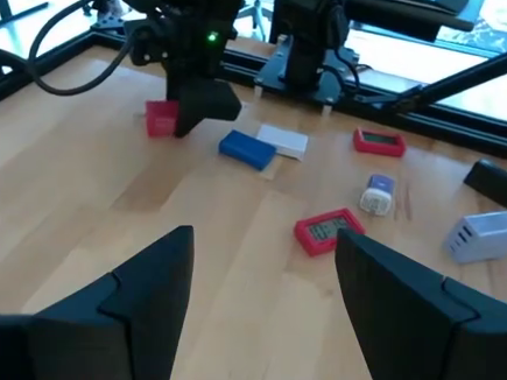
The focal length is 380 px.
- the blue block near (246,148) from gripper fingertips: 0.354 m
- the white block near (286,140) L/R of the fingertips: Right
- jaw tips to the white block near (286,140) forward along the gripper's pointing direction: 0.374 m
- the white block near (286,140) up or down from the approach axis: Down
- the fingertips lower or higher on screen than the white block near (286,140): Lower
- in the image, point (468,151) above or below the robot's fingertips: Above
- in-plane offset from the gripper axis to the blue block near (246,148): 0.011 m right; 0.068 m down
